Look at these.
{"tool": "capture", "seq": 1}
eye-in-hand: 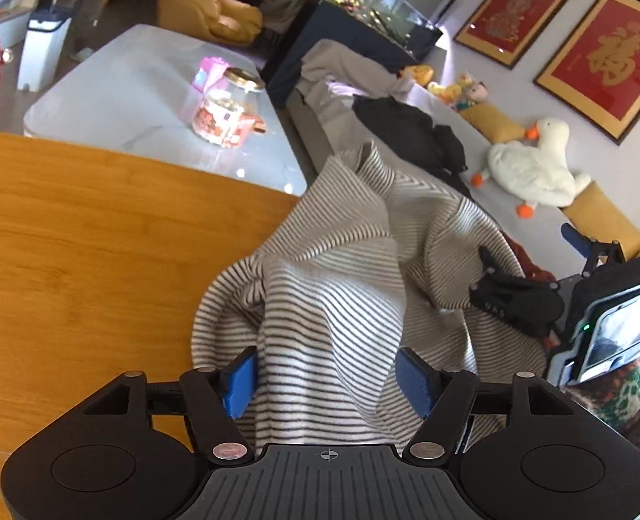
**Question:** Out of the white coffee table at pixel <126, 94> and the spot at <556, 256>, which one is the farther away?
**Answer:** spot at <556, 256>

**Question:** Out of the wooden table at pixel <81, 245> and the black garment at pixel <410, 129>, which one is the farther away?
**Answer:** black garment

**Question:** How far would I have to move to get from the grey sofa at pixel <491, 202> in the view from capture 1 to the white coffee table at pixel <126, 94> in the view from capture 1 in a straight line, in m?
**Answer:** 1.50

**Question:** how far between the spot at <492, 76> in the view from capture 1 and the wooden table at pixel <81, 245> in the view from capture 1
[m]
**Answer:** 2.37

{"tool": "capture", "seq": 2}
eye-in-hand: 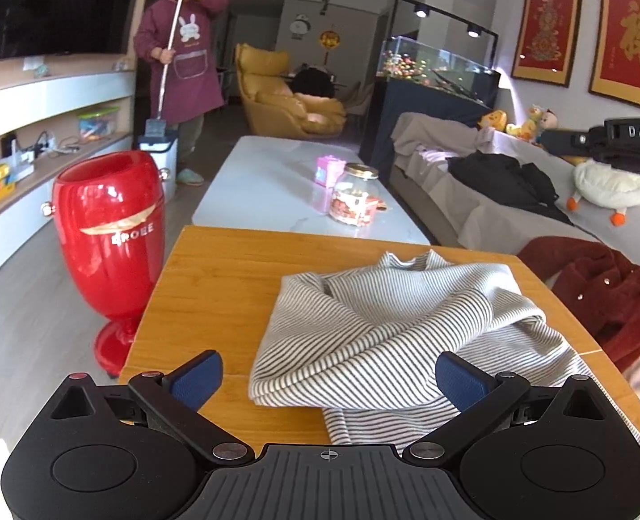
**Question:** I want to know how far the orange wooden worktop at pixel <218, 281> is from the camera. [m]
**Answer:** 0.36

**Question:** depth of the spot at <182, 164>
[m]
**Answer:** 1.96

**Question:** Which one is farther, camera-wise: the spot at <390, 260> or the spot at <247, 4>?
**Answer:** spot at <247, 4>

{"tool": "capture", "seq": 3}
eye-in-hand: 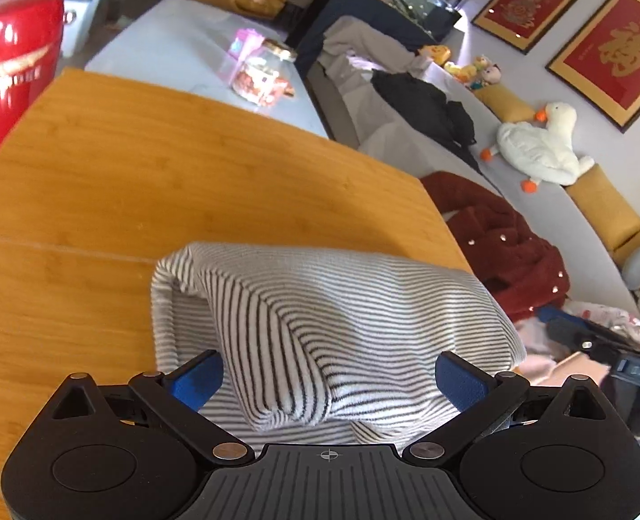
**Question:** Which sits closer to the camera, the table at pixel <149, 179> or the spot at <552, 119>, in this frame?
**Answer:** table at pixel <149, 179>

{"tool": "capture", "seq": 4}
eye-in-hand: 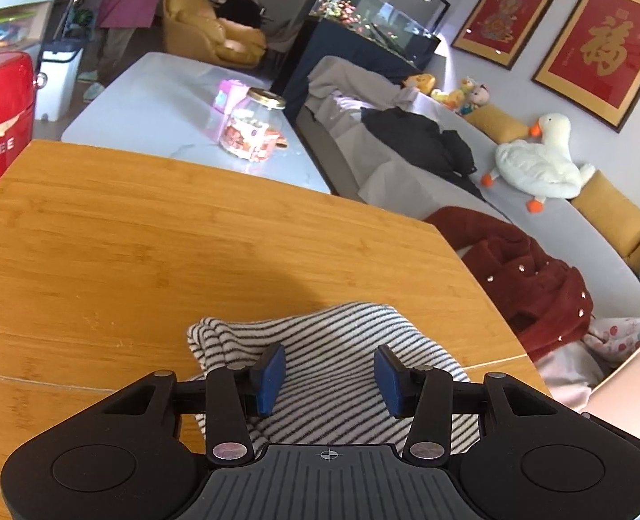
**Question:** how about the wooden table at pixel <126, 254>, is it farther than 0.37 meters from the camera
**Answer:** No

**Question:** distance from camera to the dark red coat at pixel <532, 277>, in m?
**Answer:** 0.72

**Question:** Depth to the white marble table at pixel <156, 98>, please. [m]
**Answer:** 0.76

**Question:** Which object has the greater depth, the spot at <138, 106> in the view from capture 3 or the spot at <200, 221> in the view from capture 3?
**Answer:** spot at <138, 106> in the view from capture 3

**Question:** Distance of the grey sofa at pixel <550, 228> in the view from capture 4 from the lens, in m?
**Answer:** 1.24

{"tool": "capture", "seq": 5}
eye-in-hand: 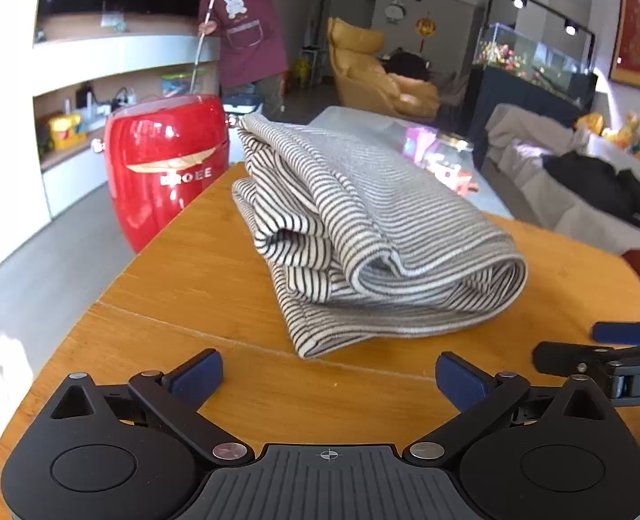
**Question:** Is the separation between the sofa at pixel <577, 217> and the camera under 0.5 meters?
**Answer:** No

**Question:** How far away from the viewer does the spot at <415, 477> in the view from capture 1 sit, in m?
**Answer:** 0.05

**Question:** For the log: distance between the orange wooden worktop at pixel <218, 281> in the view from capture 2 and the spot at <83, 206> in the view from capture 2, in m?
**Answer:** 0.39

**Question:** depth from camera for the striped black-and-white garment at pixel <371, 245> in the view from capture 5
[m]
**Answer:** 0.14

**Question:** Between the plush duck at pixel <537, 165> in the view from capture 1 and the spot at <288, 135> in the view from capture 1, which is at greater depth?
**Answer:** spot at <288, 135> in the view from capture 1

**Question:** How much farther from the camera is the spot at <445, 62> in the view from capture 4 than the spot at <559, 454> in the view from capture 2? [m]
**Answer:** 2.18

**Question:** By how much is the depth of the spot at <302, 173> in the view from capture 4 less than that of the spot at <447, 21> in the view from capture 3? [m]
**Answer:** 1.35

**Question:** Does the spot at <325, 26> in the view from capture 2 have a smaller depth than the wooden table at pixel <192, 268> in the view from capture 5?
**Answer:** No

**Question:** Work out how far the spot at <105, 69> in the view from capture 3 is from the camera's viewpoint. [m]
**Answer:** 0.49

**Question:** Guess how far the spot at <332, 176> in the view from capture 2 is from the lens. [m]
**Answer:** 1.04

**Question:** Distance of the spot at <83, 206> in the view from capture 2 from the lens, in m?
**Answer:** 0.51

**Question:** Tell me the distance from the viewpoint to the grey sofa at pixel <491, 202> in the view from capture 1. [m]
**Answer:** 1.42

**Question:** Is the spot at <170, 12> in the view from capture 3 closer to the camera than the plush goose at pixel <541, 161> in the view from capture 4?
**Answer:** Yes

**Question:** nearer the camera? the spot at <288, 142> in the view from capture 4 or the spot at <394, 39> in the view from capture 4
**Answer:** spot at <288, 142> in the view from capture 4

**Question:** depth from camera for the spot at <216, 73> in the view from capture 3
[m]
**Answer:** 0.71

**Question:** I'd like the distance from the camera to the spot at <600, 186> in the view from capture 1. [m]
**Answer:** 1.16

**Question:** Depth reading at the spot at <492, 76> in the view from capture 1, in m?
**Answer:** 1.76

